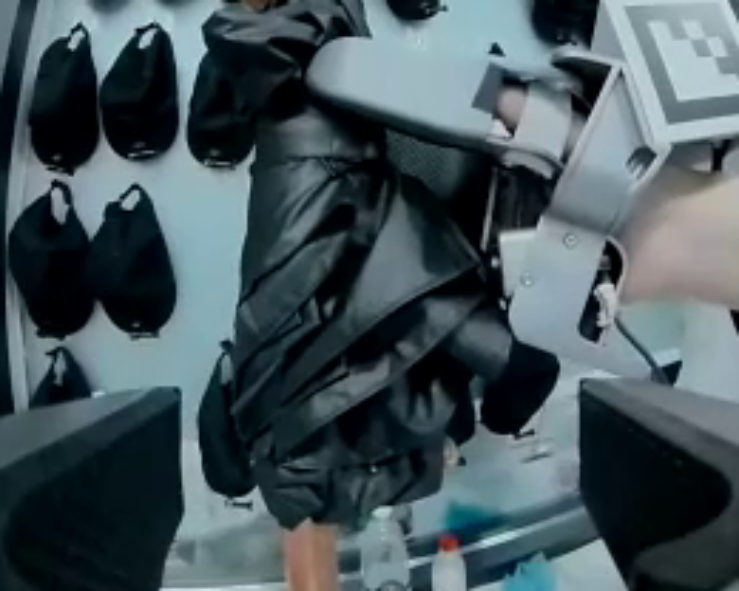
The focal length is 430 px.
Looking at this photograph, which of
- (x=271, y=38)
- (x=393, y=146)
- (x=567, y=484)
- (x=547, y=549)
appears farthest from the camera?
(x=567, y=484)

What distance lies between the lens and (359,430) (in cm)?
17.8

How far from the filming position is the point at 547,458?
3.790ft

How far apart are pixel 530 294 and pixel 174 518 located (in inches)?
5.17

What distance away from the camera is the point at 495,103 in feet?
0.461

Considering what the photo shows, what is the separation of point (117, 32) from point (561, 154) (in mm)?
894

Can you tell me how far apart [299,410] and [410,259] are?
7.3 cm

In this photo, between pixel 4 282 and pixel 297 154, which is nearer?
pixel 297 154

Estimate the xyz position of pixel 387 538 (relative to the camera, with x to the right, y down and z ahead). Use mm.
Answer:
(29, 449, 780)

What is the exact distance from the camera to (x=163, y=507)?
0.262 ft

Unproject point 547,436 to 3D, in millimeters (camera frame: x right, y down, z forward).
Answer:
(472, 399, 1138)

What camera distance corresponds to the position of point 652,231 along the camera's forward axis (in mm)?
152

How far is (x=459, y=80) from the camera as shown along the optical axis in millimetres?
140

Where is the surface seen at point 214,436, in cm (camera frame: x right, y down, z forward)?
(-28.3, 26.7, 79.5)

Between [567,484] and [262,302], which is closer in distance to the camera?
[262,302]

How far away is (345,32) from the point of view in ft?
0.515

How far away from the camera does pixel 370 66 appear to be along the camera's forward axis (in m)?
0.147

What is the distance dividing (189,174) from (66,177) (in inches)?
9.13

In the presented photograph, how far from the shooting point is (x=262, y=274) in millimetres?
169

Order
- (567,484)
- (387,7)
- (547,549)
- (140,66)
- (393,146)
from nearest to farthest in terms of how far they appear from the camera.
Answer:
(393,146) → (140,66) → (387,7) → (547,549) → (567,484)

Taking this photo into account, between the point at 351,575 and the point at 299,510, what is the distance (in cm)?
83.6

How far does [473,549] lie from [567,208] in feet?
3.475

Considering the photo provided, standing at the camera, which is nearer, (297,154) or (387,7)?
(297,154)
